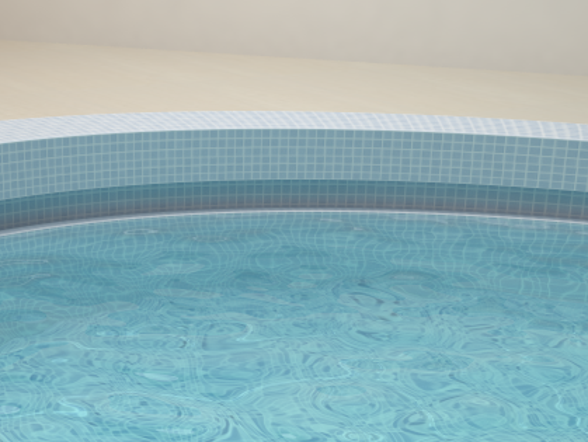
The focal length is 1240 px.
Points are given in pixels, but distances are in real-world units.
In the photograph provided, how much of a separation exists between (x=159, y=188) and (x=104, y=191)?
0.72 ft

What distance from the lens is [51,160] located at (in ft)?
14.8

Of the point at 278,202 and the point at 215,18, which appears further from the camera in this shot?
the point at 215,18

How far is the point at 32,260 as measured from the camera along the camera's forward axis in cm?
418

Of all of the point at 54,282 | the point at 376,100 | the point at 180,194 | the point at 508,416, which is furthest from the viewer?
the point at 376,100

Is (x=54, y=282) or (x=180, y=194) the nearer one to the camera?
(x=54, y=282)

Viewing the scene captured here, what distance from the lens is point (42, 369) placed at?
3253 millimetres

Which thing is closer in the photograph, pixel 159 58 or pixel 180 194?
pixel 180 194

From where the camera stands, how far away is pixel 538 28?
7.14 meters

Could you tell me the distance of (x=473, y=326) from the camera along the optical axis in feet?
12.2

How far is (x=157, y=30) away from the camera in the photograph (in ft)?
24.3

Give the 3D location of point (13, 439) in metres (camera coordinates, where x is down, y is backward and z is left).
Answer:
(0.50, -2.83, 0.65)

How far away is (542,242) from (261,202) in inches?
44.2

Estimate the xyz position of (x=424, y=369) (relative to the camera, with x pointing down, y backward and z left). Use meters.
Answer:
(0.40, -3.37, -0.36)

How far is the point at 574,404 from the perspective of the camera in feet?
10.4

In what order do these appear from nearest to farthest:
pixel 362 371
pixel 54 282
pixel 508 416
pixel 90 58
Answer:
pixel 508 416 < pixel 362 371 < pixel 54 282 < pixel 90 58

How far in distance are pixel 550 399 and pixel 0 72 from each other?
4.01 meters

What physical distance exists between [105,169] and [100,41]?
301 cm

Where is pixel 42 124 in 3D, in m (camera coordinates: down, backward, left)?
(-0.36, -4.70, 0.94)

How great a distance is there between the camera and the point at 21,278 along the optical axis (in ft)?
13.1

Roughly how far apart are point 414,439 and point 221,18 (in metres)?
4.80

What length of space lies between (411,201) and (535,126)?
58 centimetres

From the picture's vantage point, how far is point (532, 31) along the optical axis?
7.15 m
